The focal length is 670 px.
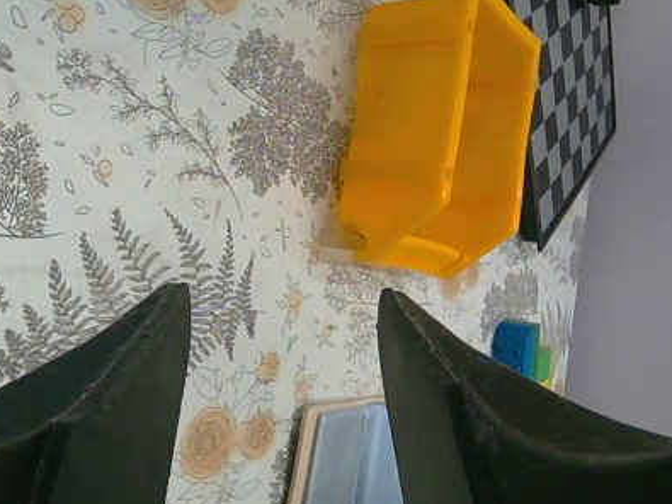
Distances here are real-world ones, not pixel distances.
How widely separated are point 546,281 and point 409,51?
45.2cm

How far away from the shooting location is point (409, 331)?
115 millimetres

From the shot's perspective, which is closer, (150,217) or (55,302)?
(55,302)

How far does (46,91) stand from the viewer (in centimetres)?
25.9

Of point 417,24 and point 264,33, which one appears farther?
point 417,24

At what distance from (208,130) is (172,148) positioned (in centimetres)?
2.6

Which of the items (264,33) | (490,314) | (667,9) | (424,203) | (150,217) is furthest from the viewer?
(667,9)

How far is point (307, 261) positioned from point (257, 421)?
9.9 cm

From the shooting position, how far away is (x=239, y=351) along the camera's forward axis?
370mm

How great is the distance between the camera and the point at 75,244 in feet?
0.913

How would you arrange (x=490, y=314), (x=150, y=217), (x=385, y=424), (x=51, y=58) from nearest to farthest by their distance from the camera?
1. (x=51, y=58)
2. (x=150, y=217)
3. (x=385, y=424)
4. (x=490, y=314)

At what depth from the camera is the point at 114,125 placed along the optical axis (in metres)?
0.287

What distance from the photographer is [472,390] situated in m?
0.089

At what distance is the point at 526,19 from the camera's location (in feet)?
1.992

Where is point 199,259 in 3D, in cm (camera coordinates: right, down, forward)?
(-7.0, 0.4, 33.9)

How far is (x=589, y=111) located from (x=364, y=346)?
479 mm

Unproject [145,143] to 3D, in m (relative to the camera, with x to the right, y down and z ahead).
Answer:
(-0.089, -0.050, 0.303)

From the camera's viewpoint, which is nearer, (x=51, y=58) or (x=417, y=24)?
(x=51, y=58)

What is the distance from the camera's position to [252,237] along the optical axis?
1.212ft

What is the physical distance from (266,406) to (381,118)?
18.8 centimetres

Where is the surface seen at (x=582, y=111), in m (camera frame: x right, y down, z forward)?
(0.279, -0.160, 0.767)

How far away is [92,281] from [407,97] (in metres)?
0.217

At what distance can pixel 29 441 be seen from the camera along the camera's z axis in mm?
62
